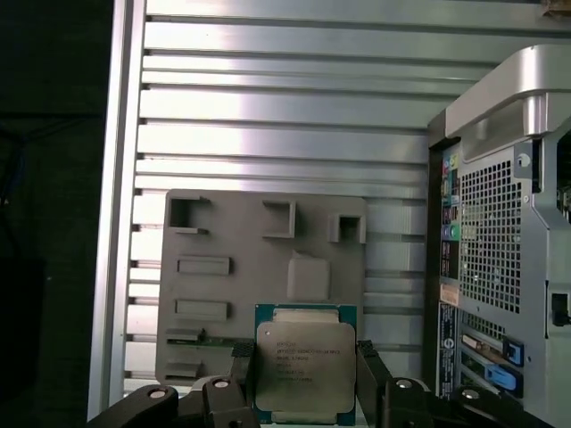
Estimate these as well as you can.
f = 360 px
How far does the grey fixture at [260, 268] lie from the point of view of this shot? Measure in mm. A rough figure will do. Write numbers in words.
Three hundred eighty millimetres.

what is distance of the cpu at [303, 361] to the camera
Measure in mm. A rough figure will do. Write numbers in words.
One hundred fifty millimetres.

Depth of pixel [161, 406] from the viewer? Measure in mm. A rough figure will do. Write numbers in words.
Ninety-eight millimetres.

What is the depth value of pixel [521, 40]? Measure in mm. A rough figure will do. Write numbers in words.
Three hundred ninety-eight millimetres.

